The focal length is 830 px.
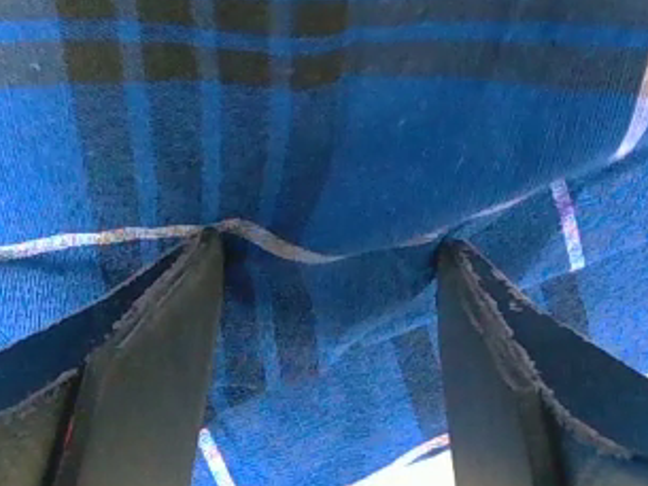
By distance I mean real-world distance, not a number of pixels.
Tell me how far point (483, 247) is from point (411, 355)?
0.090ft

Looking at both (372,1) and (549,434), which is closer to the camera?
(549,434)

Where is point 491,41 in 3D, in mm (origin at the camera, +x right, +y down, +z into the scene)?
(25, -30, 120)

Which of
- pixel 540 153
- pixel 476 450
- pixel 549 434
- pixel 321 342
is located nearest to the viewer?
pixel 549 434

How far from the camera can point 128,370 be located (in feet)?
0.320

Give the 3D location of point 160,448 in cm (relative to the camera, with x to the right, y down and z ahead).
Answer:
(-2.1, 2.7, 11.4)

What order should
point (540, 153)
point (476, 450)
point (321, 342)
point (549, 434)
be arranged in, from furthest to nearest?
1. point (321, 342)
2. point (540, 153)
3. point (476, 450)
4. point (549, 434)

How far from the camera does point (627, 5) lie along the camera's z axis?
0.379ft

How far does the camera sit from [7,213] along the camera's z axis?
12.0 centimetres

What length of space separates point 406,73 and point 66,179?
5.0cm

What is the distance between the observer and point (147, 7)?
0.347 feet

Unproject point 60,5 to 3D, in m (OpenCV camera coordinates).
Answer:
(-0.033, -0.030, 0.103)

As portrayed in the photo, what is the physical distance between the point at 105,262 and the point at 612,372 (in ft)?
0.251

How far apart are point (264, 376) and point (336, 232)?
0.034 metres

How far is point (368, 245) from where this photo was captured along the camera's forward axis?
0.452 feet

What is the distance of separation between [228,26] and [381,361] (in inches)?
3.04

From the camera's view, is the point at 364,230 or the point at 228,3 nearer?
the point at 228,3

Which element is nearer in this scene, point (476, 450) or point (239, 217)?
point (476, 450)

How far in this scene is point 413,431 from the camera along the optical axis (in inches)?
6.83

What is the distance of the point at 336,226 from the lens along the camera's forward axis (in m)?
0.136

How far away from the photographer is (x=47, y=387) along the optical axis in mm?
82

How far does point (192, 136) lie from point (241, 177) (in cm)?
1.1

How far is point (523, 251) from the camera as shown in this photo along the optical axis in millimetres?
152
